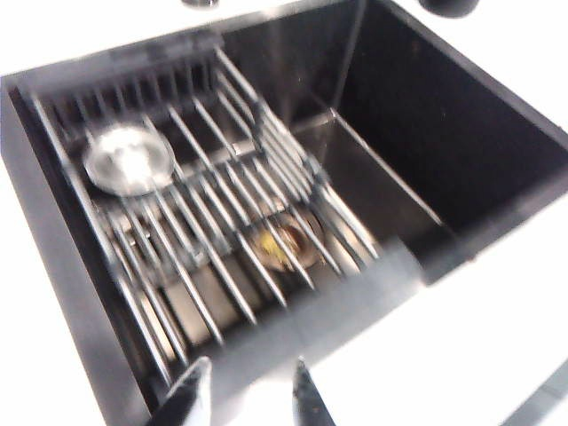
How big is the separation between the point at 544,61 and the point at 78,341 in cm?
59.3

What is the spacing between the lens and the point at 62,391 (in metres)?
0.245

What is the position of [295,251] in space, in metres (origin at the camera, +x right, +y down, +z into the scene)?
(0.006, 0.048, 0.513)

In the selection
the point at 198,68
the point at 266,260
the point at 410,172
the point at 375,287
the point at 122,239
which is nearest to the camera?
the point at 375,287

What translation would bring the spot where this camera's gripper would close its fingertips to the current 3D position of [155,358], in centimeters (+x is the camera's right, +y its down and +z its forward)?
(-8.4, 6.1, 18.2)

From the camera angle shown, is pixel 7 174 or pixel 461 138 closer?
pixel 7 174

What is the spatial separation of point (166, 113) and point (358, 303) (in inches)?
12.96

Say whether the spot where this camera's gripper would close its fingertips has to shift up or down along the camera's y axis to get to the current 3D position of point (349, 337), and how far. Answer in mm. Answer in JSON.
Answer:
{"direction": "down", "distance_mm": 47}

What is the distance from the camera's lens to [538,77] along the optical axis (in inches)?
19.49

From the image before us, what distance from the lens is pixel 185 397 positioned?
3.21 inches

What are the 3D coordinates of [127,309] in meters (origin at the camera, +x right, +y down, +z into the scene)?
(-0.126, 0.073, 0.312)

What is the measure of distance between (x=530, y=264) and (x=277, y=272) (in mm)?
286

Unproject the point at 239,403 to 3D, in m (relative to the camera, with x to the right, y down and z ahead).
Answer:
(-0.033, 0.119, 0.254)

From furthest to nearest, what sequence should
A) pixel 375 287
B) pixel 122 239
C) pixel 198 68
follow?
pixel 198 68, pixel 122 239, pixel 375 287

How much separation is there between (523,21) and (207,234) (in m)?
0.528

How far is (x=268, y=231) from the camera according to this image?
1.330 ft

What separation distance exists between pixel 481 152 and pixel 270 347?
1.250 ft

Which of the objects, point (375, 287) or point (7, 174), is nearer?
point (375, 287)

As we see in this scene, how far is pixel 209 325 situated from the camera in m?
0.343

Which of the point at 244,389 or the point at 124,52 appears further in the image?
the point at 124,52

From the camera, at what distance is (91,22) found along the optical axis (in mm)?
463

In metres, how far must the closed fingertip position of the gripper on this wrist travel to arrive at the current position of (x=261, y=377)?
0.176

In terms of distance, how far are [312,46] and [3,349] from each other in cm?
49.3

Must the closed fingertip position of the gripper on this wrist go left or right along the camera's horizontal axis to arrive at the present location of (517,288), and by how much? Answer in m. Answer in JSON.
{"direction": "right", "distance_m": 0.245}

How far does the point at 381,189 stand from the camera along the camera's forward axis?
626mm

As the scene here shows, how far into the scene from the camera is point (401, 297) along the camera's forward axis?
29.7cm

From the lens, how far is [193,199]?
16.36 inches
